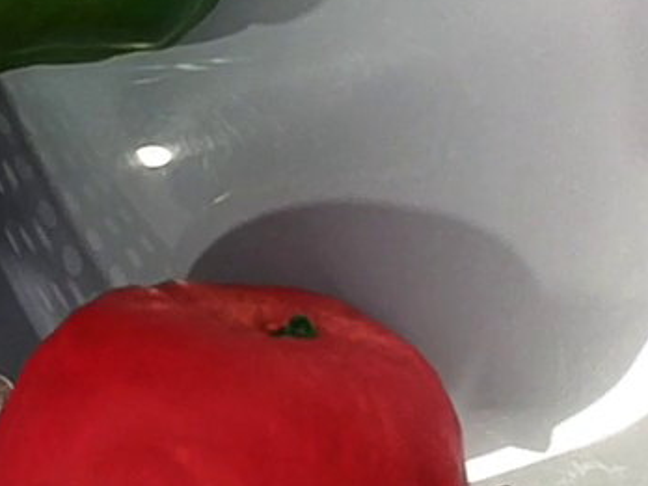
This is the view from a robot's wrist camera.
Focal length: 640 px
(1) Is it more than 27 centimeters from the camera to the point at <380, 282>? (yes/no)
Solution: No
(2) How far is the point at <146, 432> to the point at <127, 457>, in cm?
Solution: About 0.4 centimeters, straight-line.
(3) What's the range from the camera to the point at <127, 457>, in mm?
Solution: The depth is 69 millimeters.
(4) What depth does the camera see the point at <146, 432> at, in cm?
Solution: 7.0 centimeters, roughly.
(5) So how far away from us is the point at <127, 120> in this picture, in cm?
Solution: I'd estimate 11.8 centimeters.
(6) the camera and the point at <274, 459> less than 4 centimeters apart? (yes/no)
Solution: No
